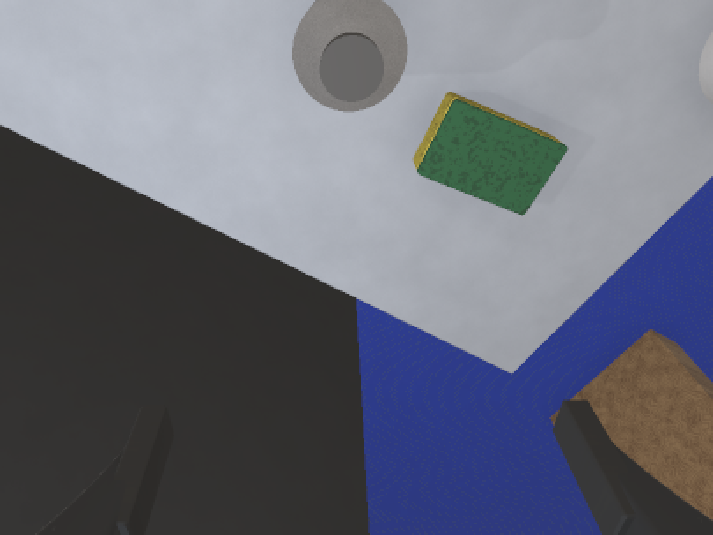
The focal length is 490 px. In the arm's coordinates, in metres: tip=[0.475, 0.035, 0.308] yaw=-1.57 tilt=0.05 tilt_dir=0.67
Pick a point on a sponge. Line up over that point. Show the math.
Sponge: at (486, 153)
Spot straight below the gripper: (346, 111)
Offset right in the image ≈ 0.107 m
Offset up in the image ≈ -0.024 m
Image right, in the arm's axes = (cos(yaw), sin(yaw)) = (cos(-1.57), sin(-1.57)) = (0.001, -1.000)
Image up, in the arm's axes = (-sin(yaw), cos(yaw)) = (1.000, 0.001)
Move = offset right × image right + offset up × image up = 0.107 × (0.001, -1.000) + (-0.024) × (1.000, 0.001) = (-0.024, -0.107) m
New position = tip + move = (0.475, 0.035) + (-0.024, -0.107) = (0.451, -0.072) m
Length of the move = √((-0.024)² + (-0.107)²) = 0.110 m
Lined up before moving (within 0.02 m)? 0.110 ≥ 0.02, so no
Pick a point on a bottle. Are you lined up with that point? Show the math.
Bottle: at (351, 51)
Spot straight below the gripper: (346, 111)
Offset right in the image ≈ -0.001 m
Offset up in the image ≈ 0.068 m
Image right, in the arm's axes = (cos(yaw), sin(yaw)) = (cos(-1.57), sin(-1.57)) = (0.001, -1.000)
Image up, in the arm's axes = (-sin(yaw), cos(yaw)) = (1.000, 0.001)
Move = offset right × image right + offset up × image up = -0.001 × (0.001, -1.000) + 0.068 × (1.000, 0.001) = (0.068, 0.001) m
New position = tip + move = (0.475, 0.035) + (0.068, 0.001) = (0.543, 0.036) m
Length of the move = √(0.068² + 0.001²) = 0.068 m
Lined up (within 0.02 m)? 0.068 ≥ 0.02, so no
